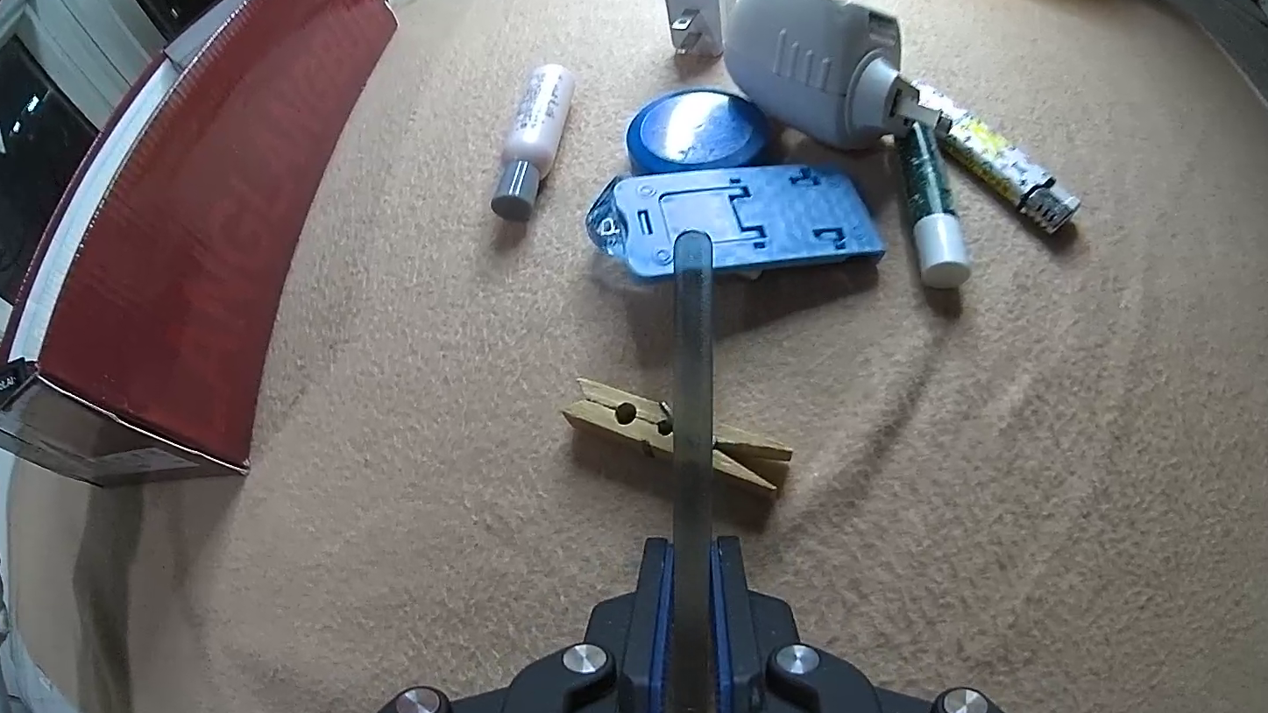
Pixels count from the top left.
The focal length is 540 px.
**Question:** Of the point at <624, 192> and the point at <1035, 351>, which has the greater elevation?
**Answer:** point at <624, 192>

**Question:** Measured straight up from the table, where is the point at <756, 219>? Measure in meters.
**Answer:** 0.016

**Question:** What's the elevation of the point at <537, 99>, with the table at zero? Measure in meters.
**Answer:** 0.019

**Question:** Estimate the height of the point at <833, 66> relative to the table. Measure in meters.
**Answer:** 0.041

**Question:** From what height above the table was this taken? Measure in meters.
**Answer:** 0.140

